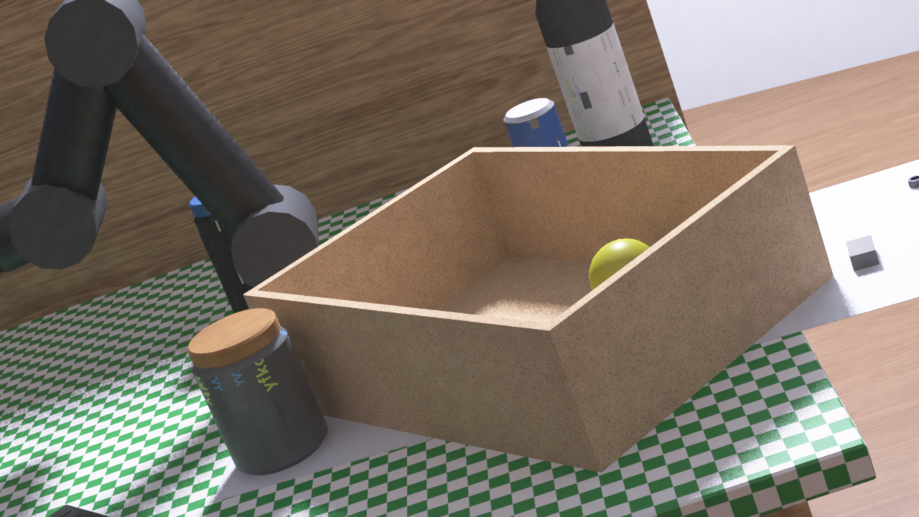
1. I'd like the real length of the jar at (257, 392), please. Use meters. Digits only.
0.14
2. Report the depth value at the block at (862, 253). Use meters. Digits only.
1.37
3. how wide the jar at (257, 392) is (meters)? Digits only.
0.08
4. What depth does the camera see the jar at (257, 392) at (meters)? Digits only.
1.38
